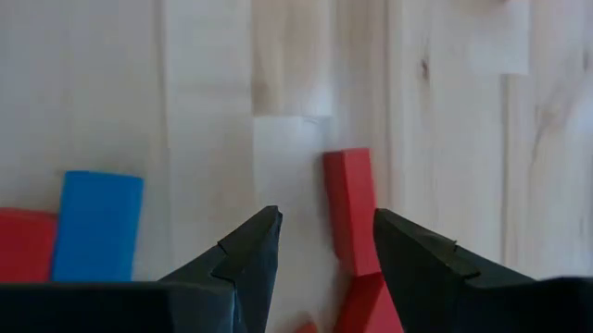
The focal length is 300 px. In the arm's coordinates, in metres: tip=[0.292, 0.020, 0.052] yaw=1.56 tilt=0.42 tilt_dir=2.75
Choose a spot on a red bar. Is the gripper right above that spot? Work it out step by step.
Red bar: at (349, 208)
Where the gripper would land: (302, 206)
Error right in the image ≈ 0.018 m
Error up in the image ≈ 0.001 m
Image right, in the arm's axes = (cos(yaw), sin(yaw)) = (cos(1.56), sin(1.56)) = (0.011, 1.000)
Image up, in the arm's axes = (-sin(yaw), cos(yaw)) = (-1.000, 0.011)
Move = error right × image right + error up × image up = 0.018 × (0.011, 1.000) + 0.001 × (-1.000, 0.011) = (-0.001, 0.018) m
Goal = tip + move = (0.292, 0.020) + (-0.001, 0.018) = (0.291, 0.038) m
Distance to move = √((-0.001)² + 0.018²) = 0.018 m
Lined up (within 0.02 m)? 0.018 < 0.02, so yes
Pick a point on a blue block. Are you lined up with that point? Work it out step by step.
Blue block: at (97, 225)
Where the gripper would land: (302, 206)
Error right in the image ≈ -0.097 m
Error up in the image ≈ -0.006 m
Image right, in the arm's axes = (cos(yaw), sin(yaw)) = (cos(1.56), sin(1.56)) = (0.011, 1.000)
Image up, in the arm's axes = (-sin(yaw), cos(yaw)) = (-1.000, 0.011)
Move = error right × image right + error up × image up = -0.097 × (0.011, 1.000) + (-0.006) × (-1.000, 0.011) = (0.005, -0.097) m
Goal = tip + move = (0.292, 0.020) + (0.005, -0.097) = (0.297, -0.077) m
Distance to move = √(0.005² + (-0.097)²) = 0.097 m
Lined up (within 0.02 m)? 0.097 ≥ 0.02, so no
